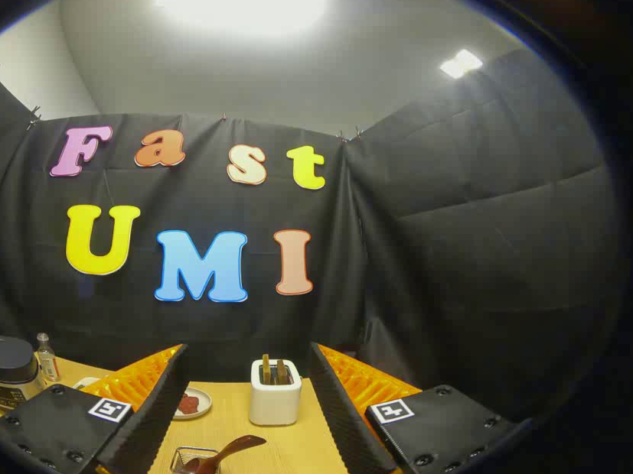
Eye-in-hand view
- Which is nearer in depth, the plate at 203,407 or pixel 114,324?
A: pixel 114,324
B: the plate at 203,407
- B
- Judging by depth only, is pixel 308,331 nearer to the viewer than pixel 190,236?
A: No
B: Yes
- A
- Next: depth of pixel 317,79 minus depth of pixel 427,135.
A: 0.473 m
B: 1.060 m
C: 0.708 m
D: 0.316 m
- B
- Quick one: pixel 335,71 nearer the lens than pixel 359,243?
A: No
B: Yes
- A
